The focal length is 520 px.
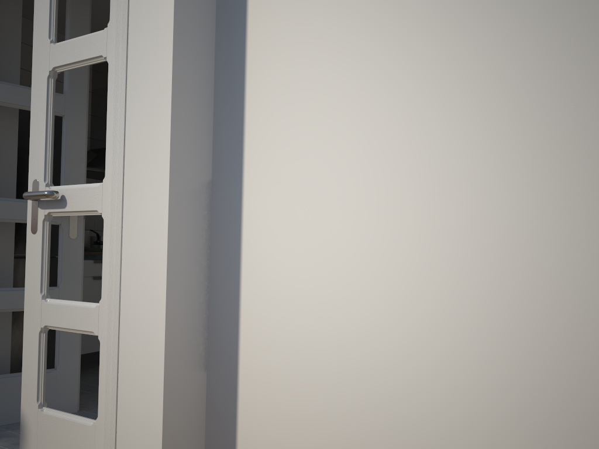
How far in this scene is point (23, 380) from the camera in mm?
2064

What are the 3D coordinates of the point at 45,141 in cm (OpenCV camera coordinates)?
(-100, -41, 204)

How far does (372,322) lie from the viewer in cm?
151

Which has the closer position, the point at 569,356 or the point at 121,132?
the point at 569,356

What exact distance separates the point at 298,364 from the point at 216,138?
821 millimetres

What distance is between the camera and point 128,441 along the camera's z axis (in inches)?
66.7

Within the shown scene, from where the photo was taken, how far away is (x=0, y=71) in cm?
264

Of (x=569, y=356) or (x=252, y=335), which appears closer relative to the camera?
(x=569, y=356)

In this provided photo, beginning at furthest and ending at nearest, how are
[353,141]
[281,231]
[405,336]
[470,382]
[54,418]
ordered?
[54,418] → [281,231] → [353,141] → [405,336] → [470,382]

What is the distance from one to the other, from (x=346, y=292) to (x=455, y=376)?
386 mm

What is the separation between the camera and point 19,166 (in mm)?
3101

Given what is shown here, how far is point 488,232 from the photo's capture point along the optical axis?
53.5 inches

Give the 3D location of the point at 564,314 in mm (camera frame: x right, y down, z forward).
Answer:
(648, 172, 1269)

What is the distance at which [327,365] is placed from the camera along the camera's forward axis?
5.18 feet

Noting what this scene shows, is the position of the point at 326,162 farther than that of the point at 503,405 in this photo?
Yes

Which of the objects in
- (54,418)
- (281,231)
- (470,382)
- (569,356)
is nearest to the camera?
(569,356)

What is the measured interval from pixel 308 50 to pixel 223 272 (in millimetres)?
783

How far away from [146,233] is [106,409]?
62 centimetres

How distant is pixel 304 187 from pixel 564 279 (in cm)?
78

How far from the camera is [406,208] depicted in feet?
4.83

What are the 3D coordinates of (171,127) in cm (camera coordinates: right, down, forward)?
(-41, -37, 164)

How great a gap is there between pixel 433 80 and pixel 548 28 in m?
0.30

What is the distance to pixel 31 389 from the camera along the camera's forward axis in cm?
204
